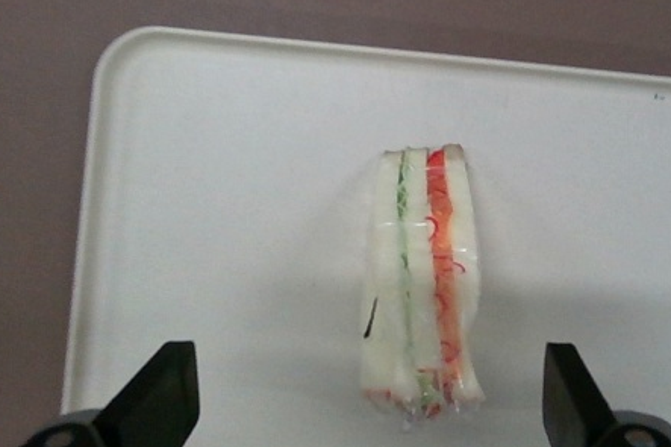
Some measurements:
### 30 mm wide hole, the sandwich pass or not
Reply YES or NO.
NO

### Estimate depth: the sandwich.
267 mm

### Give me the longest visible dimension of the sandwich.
133 mm

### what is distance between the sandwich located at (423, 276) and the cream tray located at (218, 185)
142 mm

